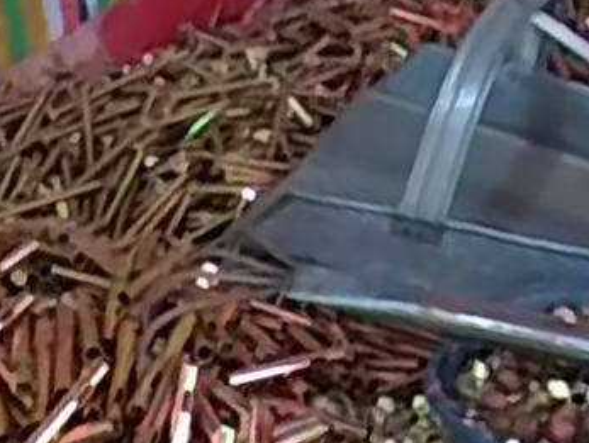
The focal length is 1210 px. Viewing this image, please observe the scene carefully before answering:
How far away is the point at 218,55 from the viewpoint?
1.257 m

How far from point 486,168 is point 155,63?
351 millimetres

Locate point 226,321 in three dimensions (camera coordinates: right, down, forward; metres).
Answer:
(-0.042, 0.063, 0.757)

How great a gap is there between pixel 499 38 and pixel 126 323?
13.39 inches

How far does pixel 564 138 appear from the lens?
1094 mm

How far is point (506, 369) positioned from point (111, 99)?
62.0 cm

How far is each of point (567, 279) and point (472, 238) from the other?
71 millimetres

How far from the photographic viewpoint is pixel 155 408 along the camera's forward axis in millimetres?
683

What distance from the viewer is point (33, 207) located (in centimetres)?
109.1

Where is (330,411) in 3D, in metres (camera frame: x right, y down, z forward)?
(0.021, 0.114, 0.725)

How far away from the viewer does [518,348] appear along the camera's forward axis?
0.664 meters

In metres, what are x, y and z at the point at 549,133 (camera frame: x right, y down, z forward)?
(0.230, -0.079, 1.094)

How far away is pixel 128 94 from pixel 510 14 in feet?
1.424

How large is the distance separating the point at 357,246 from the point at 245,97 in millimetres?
306

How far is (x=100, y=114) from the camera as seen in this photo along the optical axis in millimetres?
1169

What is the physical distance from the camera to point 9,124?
3.992ft

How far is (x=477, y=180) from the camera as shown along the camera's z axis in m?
1.106

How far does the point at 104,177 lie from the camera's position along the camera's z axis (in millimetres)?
1082
